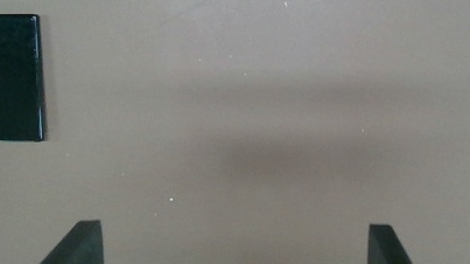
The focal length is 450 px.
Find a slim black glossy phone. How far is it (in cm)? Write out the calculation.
Pixel: (8, 37)
Edge pixels: (8, 14), (15, 140)
Size in the image = √((15 - 8)² + (140 - 14)²) = 126 px
Real size ≈ 15.7 cm
Distance from the camera = focal length × real size / size in the image = 450 × 15.7 / 126 = 56.1 cm
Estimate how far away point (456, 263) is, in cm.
57.9
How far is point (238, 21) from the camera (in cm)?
54.6
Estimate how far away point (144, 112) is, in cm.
56.1
